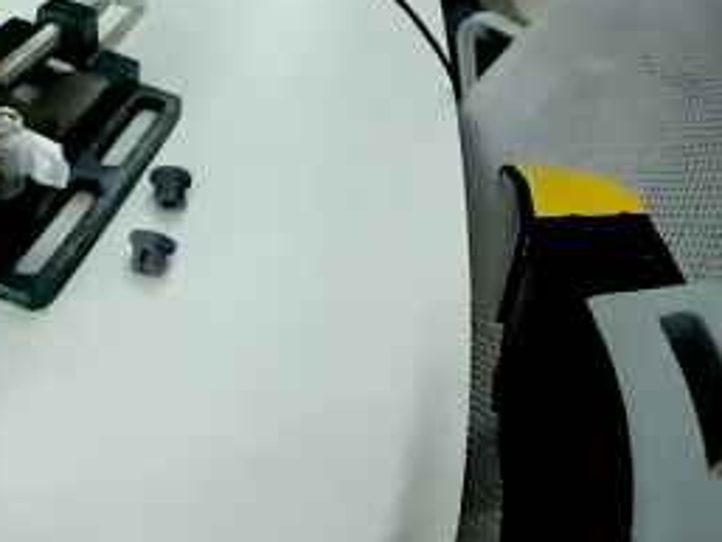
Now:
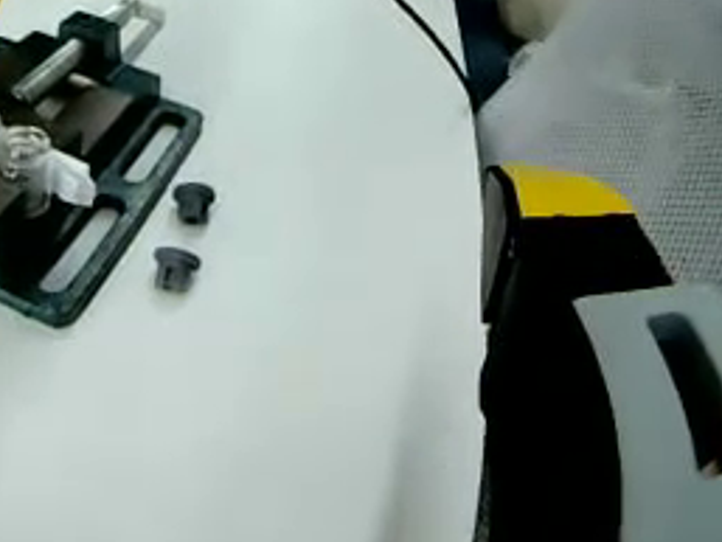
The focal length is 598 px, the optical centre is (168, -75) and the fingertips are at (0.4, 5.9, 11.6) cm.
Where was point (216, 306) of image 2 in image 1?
[196, 291]
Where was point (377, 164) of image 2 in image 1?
[360, 150]
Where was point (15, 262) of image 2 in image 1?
out of view
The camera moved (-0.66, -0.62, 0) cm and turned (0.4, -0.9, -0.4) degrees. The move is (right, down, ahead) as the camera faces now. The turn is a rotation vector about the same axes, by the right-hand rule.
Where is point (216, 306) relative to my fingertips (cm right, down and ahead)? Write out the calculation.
Same point in image 1: (196, 291)
Lens distortion: too large to triangulate
Depth by eye ≈ 20.0 cm
Right of the camera ≈ 1.9 cm
Down from the camera ≈ 15.0 cm
Offset = (right, down, depth) − fingertips = (1.9, 15.0, 20.0) − (0.4, 5.9, 11.6) = (1.5, 9.1, 8.4) cm
Between the fingers? no
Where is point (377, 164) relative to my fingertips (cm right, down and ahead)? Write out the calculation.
Same point in image 1: (360, 150)
Lens distortion: too large to triangulate
Depth by eye ≈ 29.6 cm
Right of the camera ≈ 11.5 cm
Down from the camera ≈ 13.2 cm
Offset = (right, down, depth) − fingertips = (11.5, 13.2, 29.6) − (0.4, 5.9, 11.6) = (11.1, 7.3, 18.0) cm
Between the fingers? no
